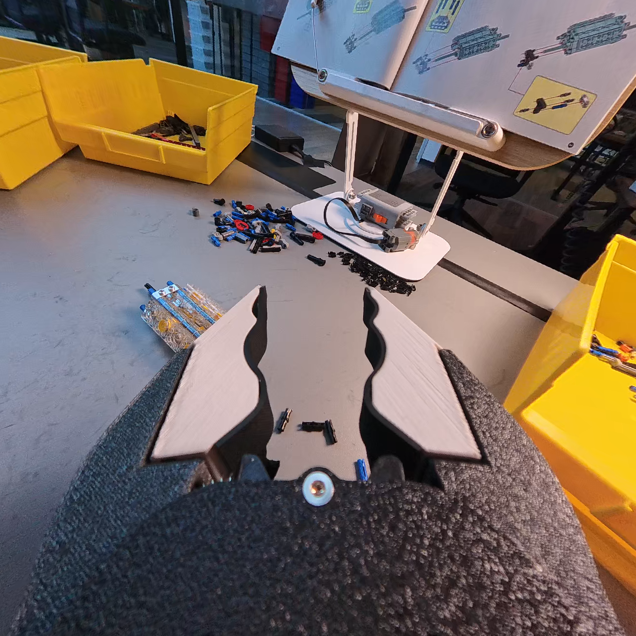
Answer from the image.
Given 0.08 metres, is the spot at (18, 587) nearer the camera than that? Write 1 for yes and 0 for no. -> 0
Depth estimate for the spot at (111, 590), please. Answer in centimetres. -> 4.0 centimetres
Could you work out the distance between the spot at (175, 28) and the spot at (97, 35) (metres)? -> 0.630 metres
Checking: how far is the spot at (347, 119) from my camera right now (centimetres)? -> 34.3 centimetres
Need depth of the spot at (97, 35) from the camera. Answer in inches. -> 88.2 inches
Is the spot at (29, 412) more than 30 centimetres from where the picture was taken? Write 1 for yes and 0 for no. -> 0
